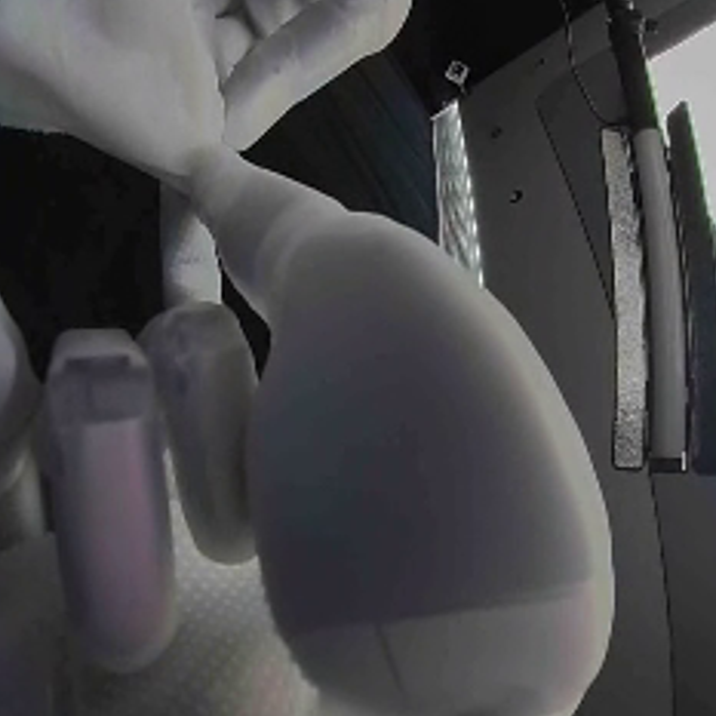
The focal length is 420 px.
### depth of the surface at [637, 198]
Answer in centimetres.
47.3

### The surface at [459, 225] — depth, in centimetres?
221.5

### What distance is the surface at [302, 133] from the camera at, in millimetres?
1316

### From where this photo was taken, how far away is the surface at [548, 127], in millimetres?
2009

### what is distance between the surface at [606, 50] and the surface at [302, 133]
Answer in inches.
73.3

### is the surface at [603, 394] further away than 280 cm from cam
No

